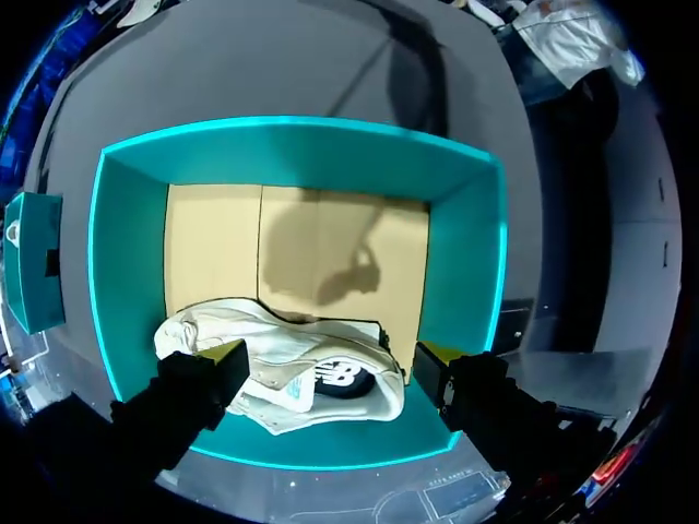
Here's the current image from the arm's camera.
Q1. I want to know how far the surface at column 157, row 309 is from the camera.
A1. Approximately 23.4 cm.

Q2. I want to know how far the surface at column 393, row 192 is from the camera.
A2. Approximately 26.4 cm.

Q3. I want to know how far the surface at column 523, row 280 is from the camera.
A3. Approximately 32.7 cm.

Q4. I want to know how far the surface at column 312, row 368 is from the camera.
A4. Approximately 18.6 cm.

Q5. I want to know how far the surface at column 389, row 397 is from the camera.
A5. Approximately 17.7 cm.

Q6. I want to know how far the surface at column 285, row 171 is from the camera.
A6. Approximately 21.8 cm.

